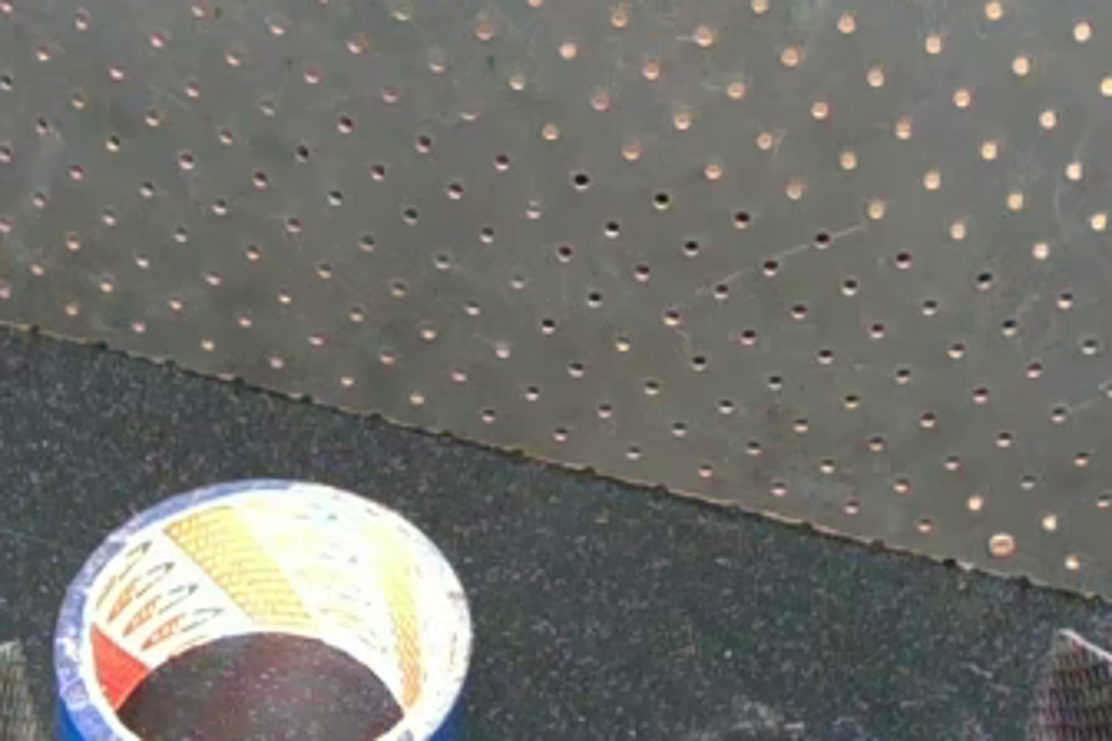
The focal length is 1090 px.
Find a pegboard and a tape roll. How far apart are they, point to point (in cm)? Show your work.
Pegboard: at (915, 160), depth ≈ 31.8 cm
Tape roll: at (259, 557), depth ≈ 27.3 cm
Difference in the image plane ≈ 21.0 cm
Depth difference = 31.8 − 27.3 = 4.5 cm
Total distance = √(difference in the image plane² + depth difference²) = √(21.0² + 4.5²) = 21.5 cm
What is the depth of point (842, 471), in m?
0.364
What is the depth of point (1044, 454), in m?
0.349
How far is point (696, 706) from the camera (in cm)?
30.1
